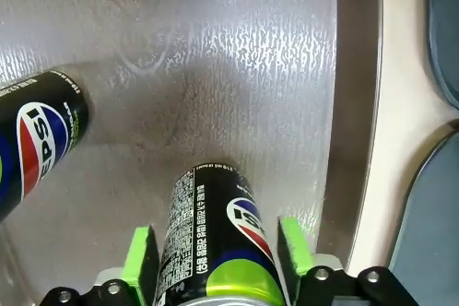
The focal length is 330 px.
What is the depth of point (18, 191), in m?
0.111
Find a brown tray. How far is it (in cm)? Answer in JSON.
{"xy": [192, 94], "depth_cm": 19.4}
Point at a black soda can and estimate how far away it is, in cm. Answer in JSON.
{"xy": [215, 269], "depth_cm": 10.3}
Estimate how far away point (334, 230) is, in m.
0.223
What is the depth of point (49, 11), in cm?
17.1
